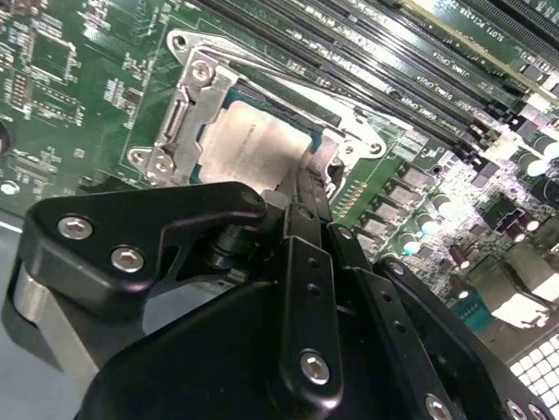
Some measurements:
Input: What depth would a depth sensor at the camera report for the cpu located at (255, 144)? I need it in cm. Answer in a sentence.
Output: The depth at the cpu located at (255, 144) is 15.8 centimeters.
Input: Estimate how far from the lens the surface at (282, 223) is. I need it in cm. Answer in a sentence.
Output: The surface at (282, 223) appears at a camera distance of 11.2 centimeters.
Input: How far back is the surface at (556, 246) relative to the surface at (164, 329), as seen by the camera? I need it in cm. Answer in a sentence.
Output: Subtracting the depth of the surface at (164, 329) from that of the surface at (556, 246) gives 11.1 centimeters.
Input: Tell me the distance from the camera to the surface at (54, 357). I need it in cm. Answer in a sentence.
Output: Along the camera's viewing axis, the surface at (54, 357) is 7.4 centimeters out.
